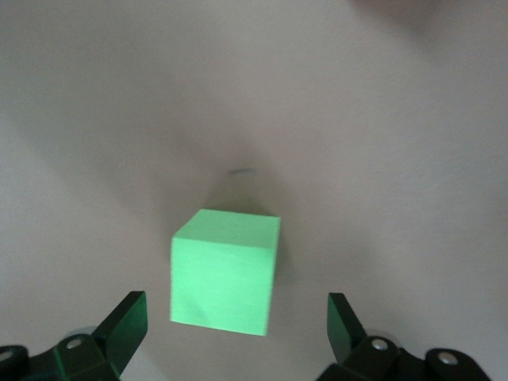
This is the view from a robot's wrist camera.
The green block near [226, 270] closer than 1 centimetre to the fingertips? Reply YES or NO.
NO
